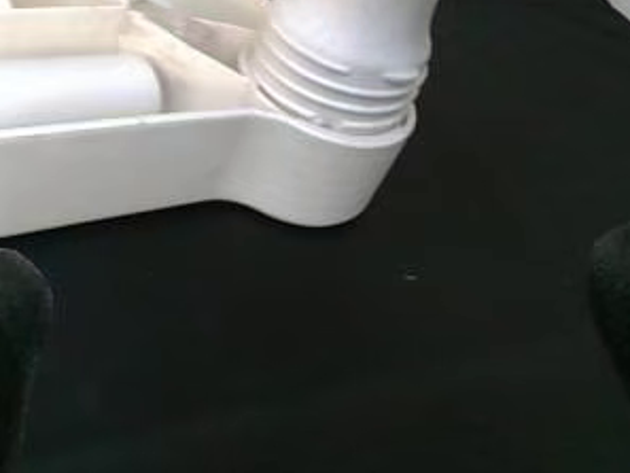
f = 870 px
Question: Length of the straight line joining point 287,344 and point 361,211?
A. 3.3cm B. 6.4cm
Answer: B

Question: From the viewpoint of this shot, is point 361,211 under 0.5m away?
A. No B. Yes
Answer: B

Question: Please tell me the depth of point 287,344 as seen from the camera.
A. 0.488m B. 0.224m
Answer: B

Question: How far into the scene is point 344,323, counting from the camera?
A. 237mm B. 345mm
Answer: A

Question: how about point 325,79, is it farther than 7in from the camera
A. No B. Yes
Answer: B

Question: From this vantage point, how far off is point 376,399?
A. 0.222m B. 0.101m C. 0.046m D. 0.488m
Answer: A

